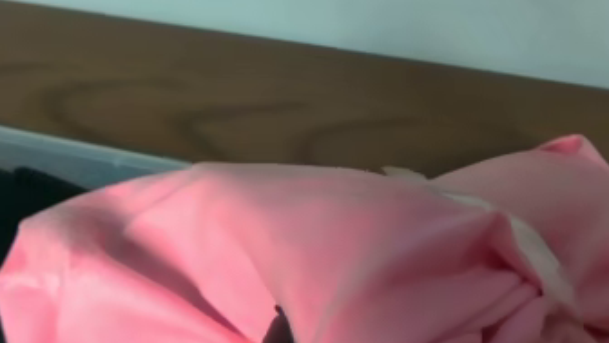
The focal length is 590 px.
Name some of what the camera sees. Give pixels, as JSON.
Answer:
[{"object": "pink garment", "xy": [356, 284]}]

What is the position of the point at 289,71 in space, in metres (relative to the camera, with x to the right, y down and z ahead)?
(-0.012, -0.082, 0.482)

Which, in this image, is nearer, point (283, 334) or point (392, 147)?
point (283, 334)

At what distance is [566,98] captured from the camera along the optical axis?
456 mm

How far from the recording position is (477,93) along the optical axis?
0.46 meters

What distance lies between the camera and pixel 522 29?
43.3 centimetres

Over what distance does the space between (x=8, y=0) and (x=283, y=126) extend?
0.972 feet

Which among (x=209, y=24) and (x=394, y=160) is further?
(x=209, y=24)

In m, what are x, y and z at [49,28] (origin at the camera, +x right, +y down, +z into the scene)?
(-0.223, -0.126, 0.521)

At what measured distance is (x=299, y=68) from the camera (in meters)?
0.48

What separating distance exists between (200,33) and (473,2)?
23.2cm

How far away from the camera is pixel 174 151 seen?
440mm

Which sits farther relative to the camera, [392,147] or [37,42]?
[37,42]

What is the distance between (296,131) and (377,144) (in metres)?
0.06

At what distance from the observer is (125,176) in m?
0.28

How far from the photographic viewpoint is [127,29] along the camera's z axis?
516mm

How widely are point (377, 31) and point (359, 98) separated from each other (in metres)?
0.06

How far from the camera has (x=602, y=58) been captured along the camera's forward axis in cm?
43.8
